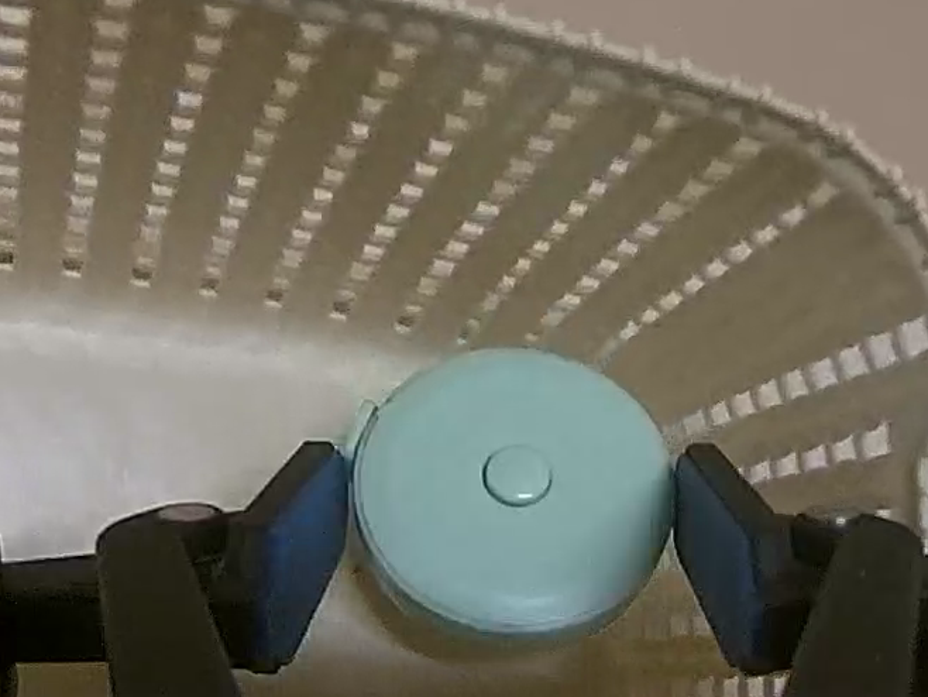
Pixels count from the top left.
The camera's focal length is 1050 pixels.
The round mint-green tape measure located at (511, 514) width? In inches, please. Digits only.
1.7
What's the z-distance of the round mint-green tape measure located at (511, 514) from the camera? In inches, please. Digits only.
5.4
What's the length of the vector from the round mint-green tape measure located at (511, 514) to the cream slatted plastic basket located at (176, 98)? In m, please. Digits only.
0.070
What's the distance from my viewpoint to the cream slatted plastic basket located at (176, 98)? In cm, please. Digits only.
12.4
